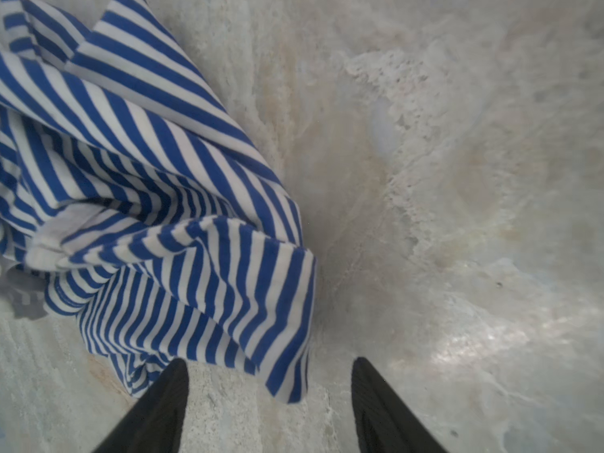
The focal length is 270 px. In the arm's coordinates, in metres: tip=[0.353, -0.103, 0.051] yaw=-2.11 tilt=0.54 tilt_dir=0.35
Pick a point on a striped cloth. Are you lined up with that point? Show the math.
Striped cloth: at (70, 151)
Going straight down, the gripper lands at: (269, 369)
Offset right in the picture ≈ -0.095 m
Offset up in the picture ≈ 0.074 m
Picture right, in the arm's axes = (cos(yaw), sin(yaw)) = (cos(-2.11), sin(-2.11)) = (-0.513, -0.858)
Picture up, in the arm's axes = (-sin(yaw), cos(yaw)) = (0.858, -0.513)
Move = offset right * picture right + offset up * picture up = -0.095 * (-0.513, -0.858) + 0.074 * (0.858, -0.513) = (0.112, 0.044) m
Target = tip + move = (0.353, -0.103) + (0.112, 0.044) = (0.465, -0.059) m
Distance to move = sqrt(0.112^2 + 0.044^2) = 0.120 m
Lined up (within 0.02 m)? 0.120 >= 0.02, so no
